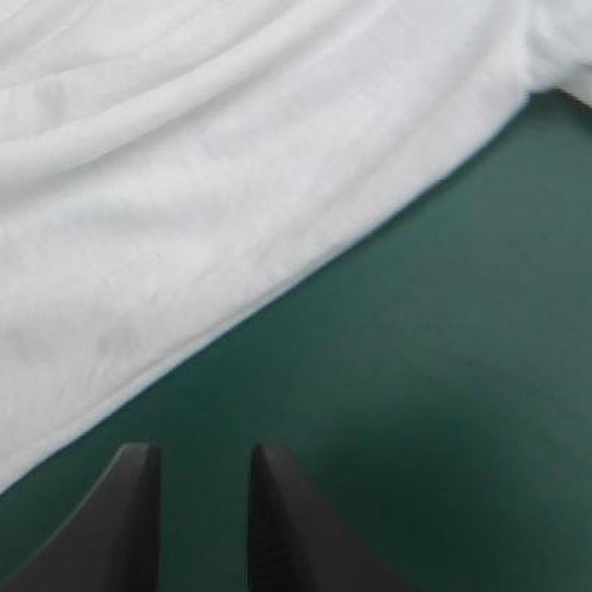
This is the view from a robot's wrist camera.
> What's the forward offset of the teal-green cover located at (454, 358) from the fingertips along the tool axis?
about 8.3 cm
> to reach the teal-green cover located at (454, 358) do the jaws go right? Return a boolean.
true
